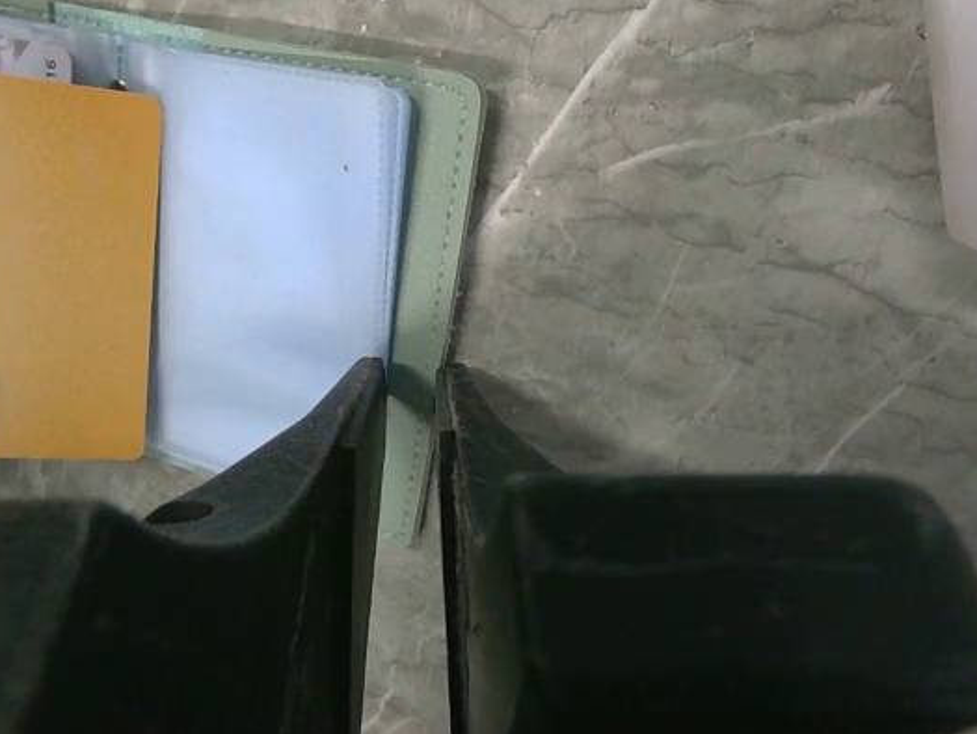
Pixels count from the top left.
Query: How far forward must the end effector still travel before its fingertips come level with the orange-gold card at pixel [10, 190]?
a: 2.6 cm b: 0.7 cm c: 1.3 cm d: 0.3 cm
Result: a
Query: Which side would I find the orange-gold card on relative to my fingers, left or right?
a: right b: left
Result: b
